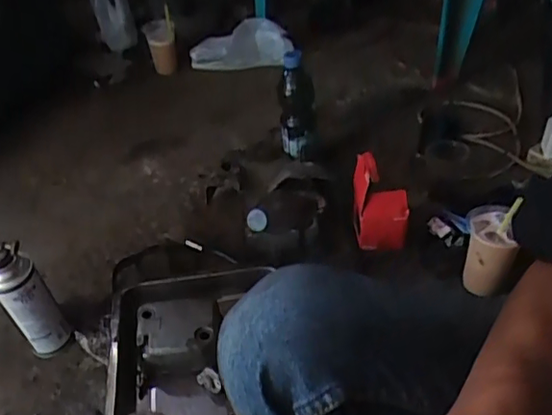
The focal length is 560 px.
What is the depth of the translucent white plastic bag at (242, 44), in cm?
127.4
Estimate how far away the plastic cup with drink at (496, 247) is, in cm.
81.0
